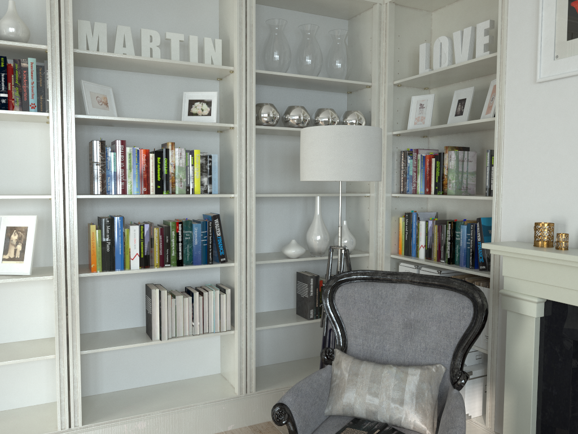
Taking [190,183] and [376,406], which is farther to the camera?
[190,183]

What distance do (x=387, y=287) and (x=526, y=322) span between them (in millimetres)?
626

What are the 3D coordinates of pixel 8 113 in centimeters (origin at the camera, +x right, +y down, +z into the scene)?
(-135, -50, 241)

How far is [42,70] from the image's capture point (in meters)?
2.48

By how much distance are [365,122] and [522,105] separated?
113 cm

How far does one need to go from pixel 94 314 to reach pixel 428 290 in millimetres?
1910

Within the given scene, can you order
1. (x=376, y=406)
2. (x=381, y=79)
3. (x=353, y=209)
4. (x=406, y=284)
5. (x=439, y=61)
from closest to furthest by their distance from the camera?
(x=376, y=406) < (x=406, y=284) < (x=439, y=61) < (x=381, y=79) < (x=353, y=209)

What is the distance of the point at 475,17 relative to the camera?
121 inches

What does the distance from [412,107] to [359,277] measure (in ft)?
4.39

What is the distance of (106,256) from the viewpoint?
267 cm

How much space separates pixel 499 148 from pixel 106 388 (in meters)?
2.59

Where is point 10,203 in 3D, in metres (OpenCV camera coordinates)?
(-1.51, -0.07, 2.72)

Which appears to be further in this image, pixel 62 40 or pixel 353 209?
pixel 353 209

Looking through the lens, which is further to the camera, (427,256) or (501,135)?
(427,256)

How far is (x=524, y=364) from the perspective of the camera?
2.22 meters

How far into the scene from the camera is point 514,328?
2.26m

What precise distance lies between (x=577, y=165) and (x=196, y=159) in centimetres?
191

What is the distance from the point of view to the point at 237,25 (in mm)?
2839

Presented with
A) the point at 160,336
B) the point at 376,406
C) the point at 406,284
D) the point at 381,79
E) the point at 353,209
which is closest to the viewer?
the point at 376,406

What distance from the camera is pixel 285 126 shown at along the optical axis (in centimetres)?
315

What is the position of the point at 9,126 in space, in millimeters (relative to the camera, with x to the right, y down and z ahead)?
(-1506, -485, 2695)

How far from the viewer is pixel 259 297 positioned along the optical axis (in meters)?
3.42

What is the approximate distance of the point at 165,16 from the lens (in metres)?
3.03
